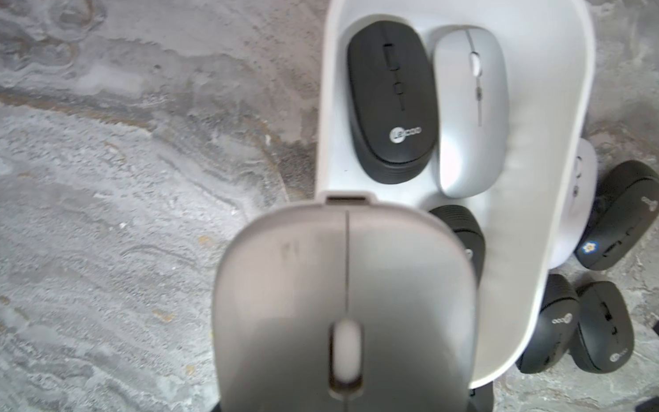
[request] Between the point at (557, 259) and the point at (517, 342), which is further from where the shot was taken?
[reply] the point at (557, 259)
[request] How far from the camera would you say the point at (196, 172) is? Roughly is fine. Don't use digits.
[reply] twenty-one centimetres
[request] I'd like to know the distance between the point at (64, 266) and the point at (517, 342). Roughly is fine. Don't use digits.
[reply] thirty-one centimetres
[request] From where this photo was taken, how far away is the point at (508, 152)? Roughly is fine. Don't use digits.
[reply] twenty-two centimetres
